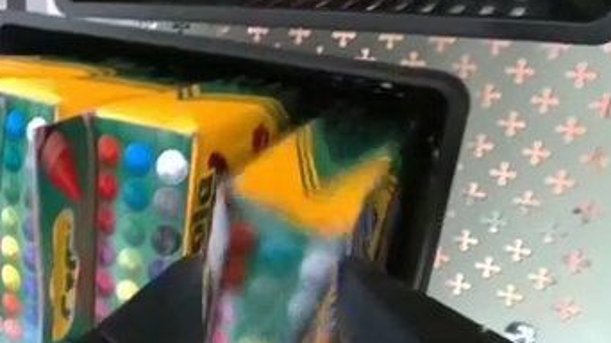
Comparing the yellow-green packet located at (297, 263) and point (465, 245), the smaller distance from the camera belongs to the yellow-green packet located at (297, 263).
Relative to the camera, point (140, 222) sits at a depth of 12.2 cm.
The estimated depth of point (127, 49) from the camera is 17.6 cm.
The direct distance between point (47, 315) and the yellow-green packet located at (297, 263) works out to 7.0 cm.
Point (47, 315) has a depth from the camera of 13.2 cm.
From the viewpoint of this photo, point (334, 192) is 11.8 cm away.
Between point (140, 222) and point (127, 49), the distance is 7.6 cm.
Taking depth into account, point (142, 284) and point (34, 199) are 3.1 cm apart.
